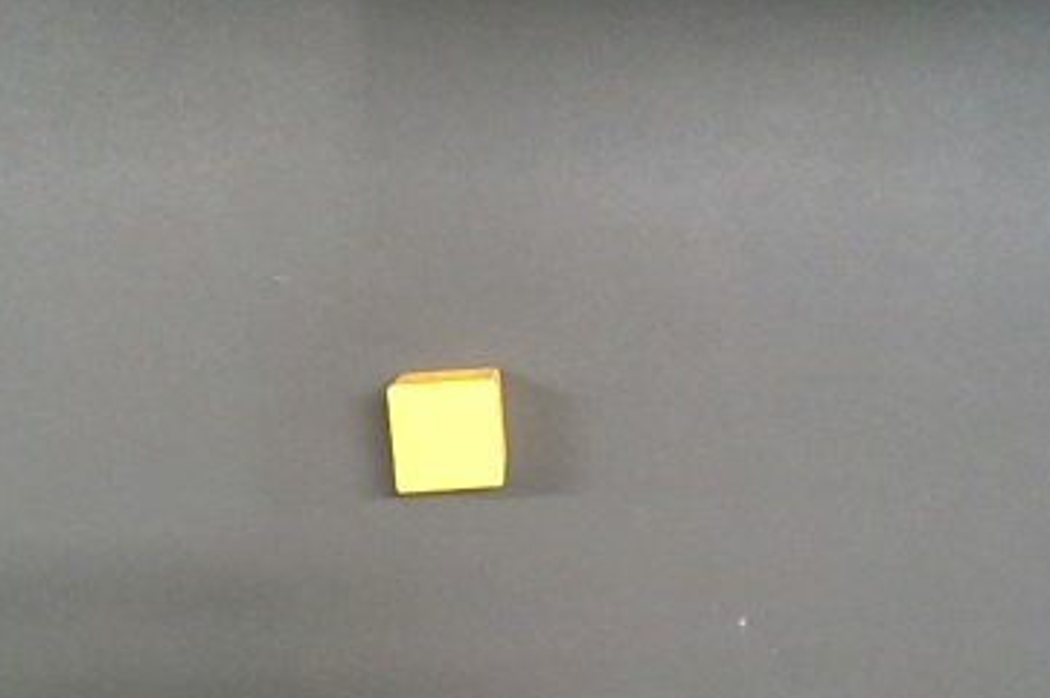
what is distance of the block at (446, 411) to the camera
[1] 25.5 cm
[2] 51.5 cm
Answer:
[2]
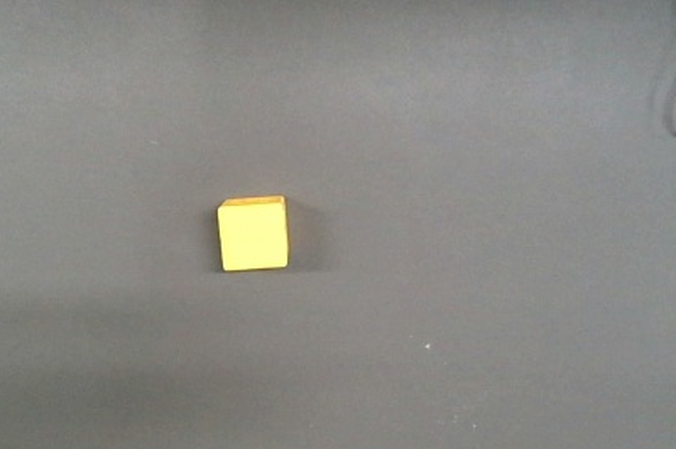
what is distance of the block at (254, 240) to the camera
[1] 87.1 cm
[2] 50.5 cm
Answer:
[2]
